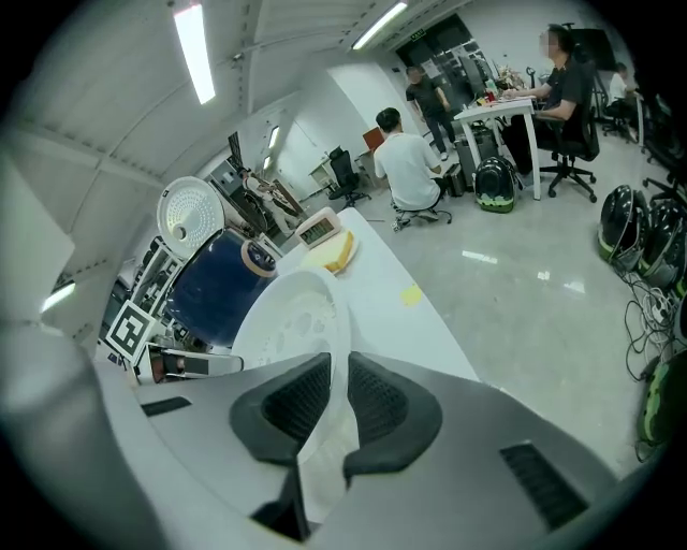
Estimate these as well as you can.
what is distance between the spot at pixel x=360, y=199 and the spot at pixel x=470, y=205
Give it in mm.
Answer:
~2171 mm
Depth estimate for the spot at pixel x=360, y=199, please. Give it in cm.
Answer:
The spot at pixel x=360, y=199 sits about 302 cm away.
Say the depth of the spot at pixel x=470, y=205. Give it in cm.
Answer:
It's about 118 cm away.
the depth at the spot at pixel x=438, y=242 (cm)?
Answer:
Close to 117 cm.
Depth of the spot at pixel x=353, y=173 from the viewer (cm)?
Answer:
I'd estimate 264 cm.
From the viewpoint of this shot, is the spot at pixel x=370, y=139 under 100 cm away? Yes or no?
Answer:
no
